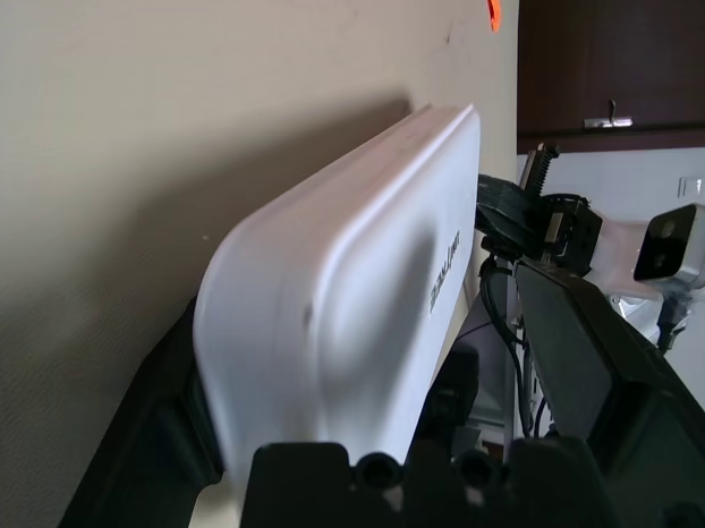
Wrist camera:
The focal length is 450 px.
[request] Estimate how far from the lens the point at (319, 467) is.
Options: 20.3 cm | 11.5 cm | 6.5 cm
[reply] 6.5 cm
[request] What is the distance between the camera and the point at (107, 397)?
Options: 3.5 cm | 5.6 cm | 2.2 cm | 8.9 cm
[reply] 8.9 cm
[request] Depth comparison between the point at (306, 449) and the point at (503, 202): which is farther?
Options: the point at (306, 449) | the point at (503, 202)
[reply] the point at (503, 202)
[request] Tell me whether the point at (566, 228) is closer to the camera than the point at (139, 479).
Options: No | Yes
[reply] No
[request] Please report the distance between the lens and the point at (664, 220).
Options: 24.8 cm | 44.4 cm
[reply] 24.8 cm
